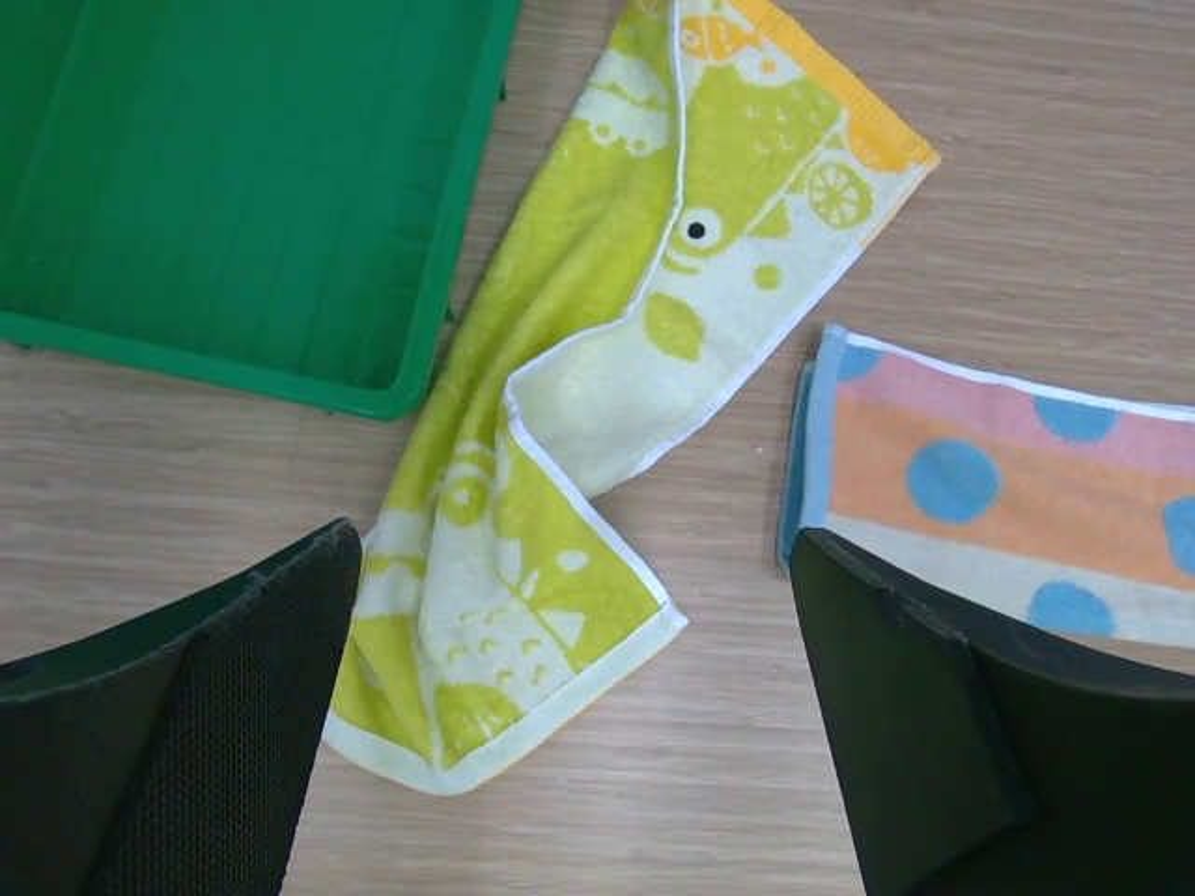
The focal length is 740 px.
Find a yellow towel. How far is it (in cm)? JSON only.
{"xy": [723, 168], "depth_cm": 39.4}
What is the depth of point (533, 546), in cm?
33.3
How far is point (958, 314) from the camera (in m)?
0.395
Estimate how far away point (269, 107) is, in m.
0.385
